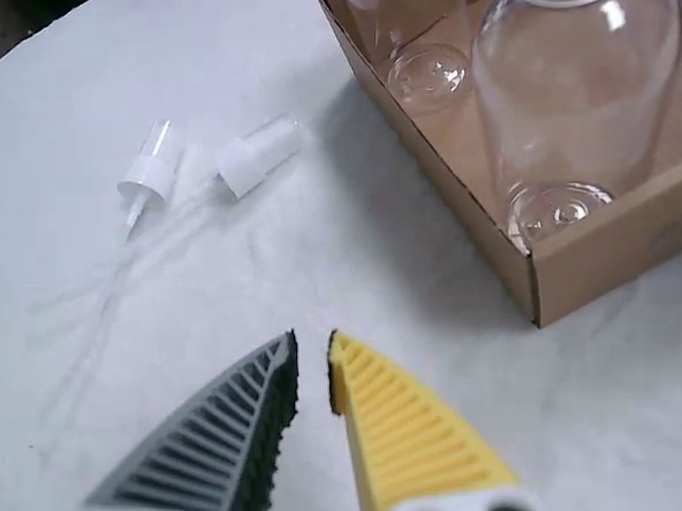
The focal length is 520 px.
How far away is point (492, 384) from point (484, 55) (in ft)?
0.343

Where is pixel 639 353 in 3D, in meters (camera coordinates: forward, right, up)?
(0.162, 0.092, -0.030)

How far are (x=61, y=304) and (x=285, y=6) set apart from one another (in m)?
0.214

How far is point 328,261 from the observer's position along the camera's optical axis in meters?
0.218

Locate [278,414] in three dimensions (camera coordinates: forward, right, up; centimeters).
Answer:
(11.3, -1.4, -3.5)

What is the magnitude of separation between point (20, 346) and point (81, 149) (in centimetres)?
13.0

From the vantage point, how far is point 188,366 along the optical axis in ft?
0.720

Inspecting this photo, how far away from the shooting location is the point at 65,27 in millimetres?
413

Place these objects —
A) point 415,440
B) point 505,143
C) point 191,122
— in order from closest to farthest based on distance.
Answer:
point 415,440 < point 505,143 < point 191,122

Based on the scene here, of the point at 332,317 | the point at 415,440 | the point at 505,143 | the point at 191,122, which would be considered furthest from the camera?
the point at 191,122

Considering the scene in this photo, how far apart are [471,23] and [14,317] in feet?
0.914

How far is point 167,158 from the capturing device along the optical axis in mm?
276

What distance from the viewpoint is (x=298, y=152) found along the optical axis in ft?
0.830

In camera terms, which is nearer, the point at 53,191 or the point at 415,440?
the point at 415,440

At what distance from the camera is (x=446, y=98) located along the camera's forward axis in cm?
23.9

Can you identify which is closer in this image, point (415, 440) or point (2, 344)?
point (415, 440)

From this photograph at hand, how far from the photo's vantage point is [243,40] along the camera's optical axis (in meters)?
0.316

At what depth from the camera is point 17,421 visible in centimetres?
24.1

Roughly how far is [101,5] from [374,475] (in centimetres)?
44.2

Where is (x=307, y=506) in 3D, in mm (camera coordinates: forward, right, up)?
(177, -12, -85)

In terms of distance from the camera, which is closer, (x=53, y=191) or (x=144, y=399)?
(x=144, y=399)

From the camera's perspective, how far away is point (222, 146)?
0.277m

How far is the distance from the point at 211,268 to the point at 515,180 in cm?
14.3
